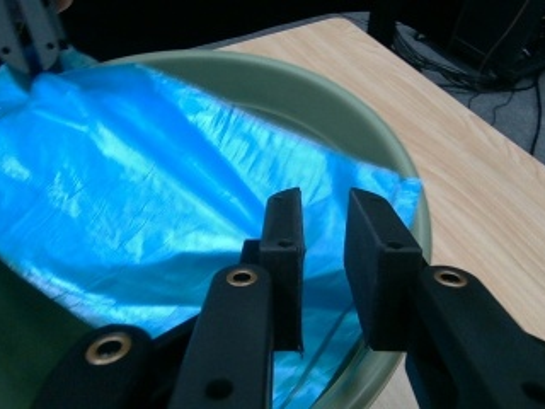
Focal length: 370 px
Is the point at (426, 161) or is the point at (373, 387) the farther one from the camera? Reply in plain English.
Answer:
The point at (426, 161) is farther.
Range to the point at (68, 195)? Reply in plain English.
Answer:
It's about 15.7 cm away.
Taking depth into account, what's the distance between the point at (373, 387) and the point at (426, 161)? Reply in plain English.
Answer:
I'd say 37.5 cm.
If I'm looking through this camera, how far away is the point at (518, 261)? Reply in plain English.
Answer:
35.0 cm.
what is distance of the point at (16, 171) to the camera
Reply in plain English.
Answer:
Somewhere near 16.0 cm.
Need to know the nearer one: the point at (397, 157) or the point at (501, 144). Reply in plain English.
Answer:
The nearer one is the point at (397, 157).
